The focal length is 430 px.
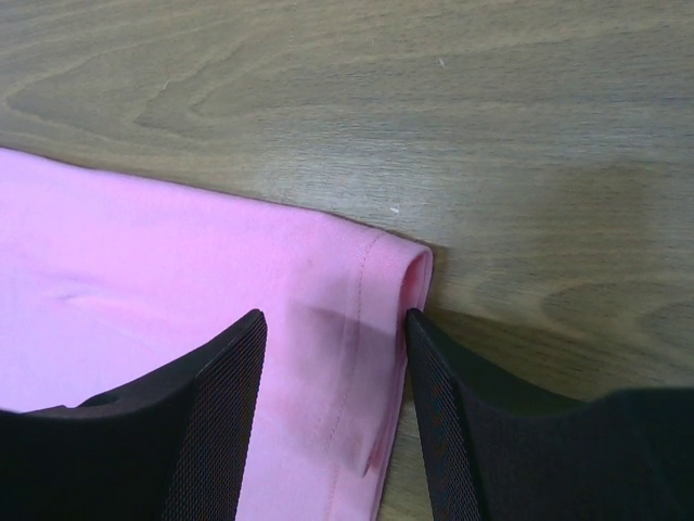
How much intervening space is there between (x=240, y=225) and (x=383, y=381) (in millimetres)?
91

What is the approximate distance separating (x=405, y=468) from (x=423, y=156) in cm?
11.5

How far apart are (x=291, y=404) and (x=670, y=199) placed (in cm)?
15.2

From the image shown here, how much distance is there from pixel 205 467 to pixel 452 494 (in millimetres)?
51

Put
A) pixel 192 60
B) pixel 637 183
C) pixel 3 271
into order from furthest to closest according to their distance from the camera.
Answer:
pixel 3 271 > pixel 192 60 > pixel 637 183

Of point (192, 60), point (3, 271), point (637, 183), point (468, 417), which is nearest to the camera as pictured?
point (468, 417)

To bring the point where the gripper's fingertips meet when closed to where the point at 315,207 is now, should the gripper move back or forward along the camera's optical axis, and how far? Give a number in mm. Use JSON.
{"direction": "forward", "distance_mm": 22}

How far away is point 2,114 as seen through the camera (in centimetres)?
28.1

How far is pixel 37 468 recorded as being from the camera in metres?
0.048

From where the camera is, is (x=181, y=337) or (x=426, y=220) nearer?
(x=426, y=220)

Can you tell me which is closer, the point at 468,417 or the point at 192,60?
the point at 468,417

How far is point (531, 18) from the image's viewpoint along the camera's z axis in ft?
0.428

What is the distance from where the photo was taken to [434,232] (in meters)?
0.149

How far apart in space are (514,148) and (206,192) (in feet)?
0.434

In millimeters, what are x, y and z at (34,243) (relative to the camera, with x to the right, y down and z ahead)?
(-200, -13, 269)

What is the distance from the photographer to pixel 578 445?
43 millimetres

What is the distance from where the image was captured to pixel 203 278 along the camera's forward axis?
201 millimetres

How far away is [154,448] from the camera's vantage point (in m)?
0.068

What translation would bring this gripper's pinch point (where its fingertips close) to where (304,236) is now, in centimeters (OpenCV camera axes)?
(-1.3, -3.0, 2.3)

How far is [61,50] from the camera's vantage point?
0.246 metres

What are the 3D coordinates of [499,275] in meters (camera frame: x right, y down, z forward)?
(0.049, 0.004, 0.140)

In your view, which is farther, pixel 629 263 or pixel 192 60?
pixel 192 60

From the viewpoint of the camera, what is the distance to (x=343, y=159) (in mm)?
164

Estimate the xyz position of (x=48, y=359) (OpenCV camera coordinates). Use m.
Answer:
(-0.194, 0.062, 0.272)

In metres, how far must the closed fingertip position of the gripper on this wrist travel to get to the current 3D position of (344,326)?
0.014

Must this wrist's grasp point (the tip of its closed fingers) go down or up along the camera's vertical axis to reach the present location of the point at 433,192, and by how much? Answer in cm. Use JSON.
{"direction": "up", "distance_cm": 4.4}

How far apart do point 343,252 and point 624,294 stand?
0.091 m
